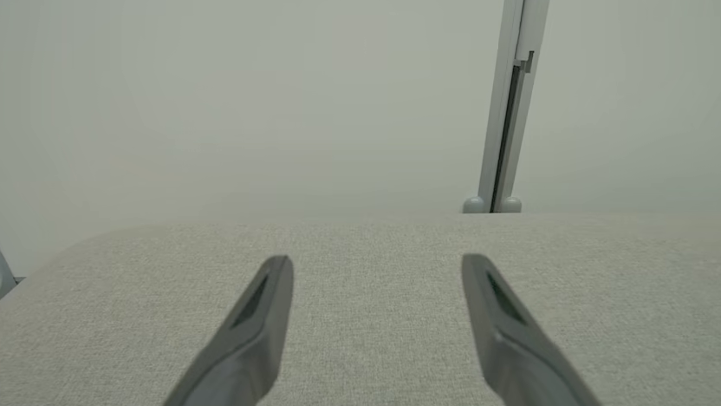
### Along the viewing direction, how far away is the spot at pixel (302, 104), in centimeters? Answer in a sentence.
The spot at pixel (302, 104) is at a depth of 76.0 cm.

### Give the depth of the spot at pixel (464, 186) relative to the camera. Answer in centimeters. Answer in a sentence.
The estimated depth of the spot at pixel (464, 186) from the camera is 82.6 cm.

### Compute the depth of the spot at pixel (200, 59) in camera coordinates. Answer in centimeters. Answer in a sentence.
The depth of the spot at pixel (200, 59) is 72.8 cm.

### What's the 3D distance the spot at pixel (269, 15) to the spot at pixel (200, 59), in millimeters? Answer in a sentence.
In the real scene, the spot at pixel (269, 15) and the spot at pixel (200, 59) are separated by 135 mm, point to point.

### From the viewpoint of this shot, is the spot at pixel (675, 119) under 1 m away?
yes

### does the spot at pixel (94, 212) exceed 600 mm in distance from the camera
yes

